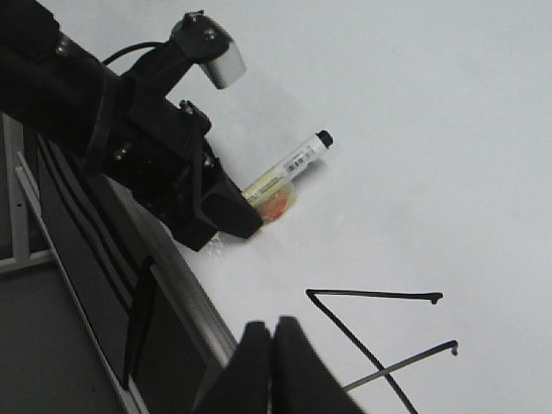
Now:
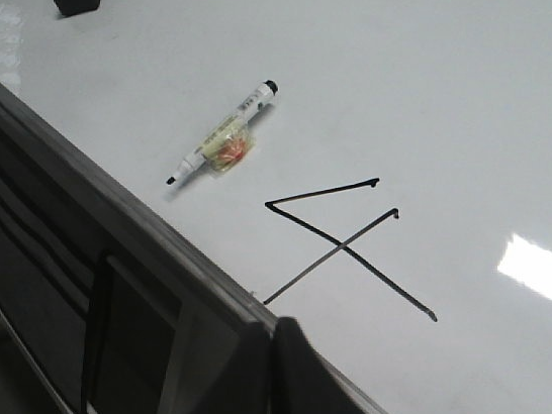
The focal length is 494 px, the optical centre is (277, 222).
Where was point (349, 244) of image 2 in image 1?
[392, 373]
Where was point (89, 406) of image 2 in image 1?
[130, 379]
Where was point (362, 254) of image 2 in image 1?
[406, 391]
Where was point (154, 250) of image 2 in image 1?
[183, 312]
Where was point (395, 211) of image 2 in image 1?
[454, 345]
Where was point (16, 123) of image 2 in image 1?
hidden
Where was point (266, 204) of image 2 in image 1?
[307, 292]
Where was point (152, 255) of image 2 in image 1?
[182, 314]
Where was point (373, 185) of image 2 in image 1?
[434, 301]
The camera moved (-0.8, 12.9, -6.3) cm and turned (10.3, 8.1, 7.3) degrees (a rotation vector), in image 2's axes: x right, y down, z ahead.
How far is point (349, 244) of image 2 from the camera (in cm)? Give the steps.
In image 1: (392, 373)
Lens distortion: small
Corrected for the turn = (392, 373) rotated by (-10.3, -8.1, -7.3) degrees = (351, 459)
Parallax in y = 459 − 244 = 215 px
Pixels from centre = 459 − 222 = 237 px
Depth = (focal length × move down − pixels from centre × move ahead) / parallax = (494 × 12.9 − 237 × (-6.3)) / 215 = (6372.6 − (-1493.1)) / 215 = 7865.7 / 215 = 36.6 cm
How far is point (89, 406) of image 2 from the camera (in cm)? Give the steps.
In image 1: (130, 379)
Lens distortion: small
Corrected for the turn = (130, 379) rotated by (-10.3, -8.1, -7.3) degrees = (65, 521)
Parallax in y = 521 − 406 = 115 px
Pixels from centre = 521 − 222 = 299 px
Depth = (focal length × move down − pixels from centre × move ahead) / parallax = (494 × 12.9 − 299 × (-6.3)) / 115 = (6372.6 − (-1883.7)) / 115 = 8256.3 / 115 = 71.8 cm
